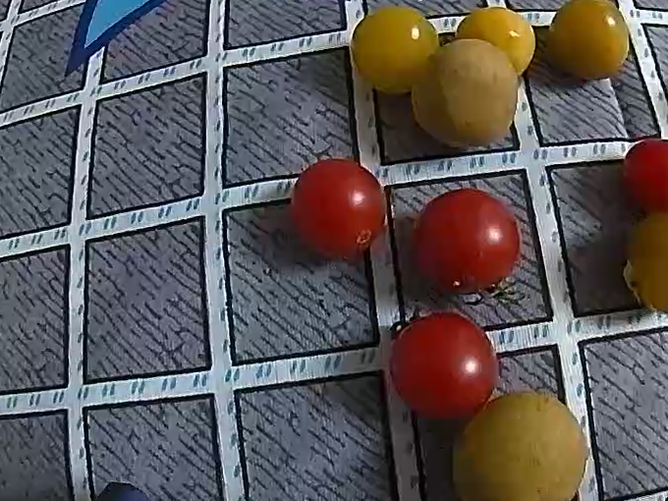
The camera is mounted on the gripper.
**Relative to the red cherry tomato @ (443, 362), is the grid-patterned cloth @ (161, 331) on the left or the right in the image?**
Left.

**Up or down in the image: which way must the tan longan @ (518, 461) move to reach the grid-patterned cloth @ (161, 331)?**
Up.

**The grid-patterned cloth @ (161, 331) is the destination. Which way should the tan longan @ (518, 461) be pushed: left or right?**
Left.

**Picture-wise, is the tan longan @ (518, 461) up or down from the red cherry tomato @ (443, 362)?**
Down.

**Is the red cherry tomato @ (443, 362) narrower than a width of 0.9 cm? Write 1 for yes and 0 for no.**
0

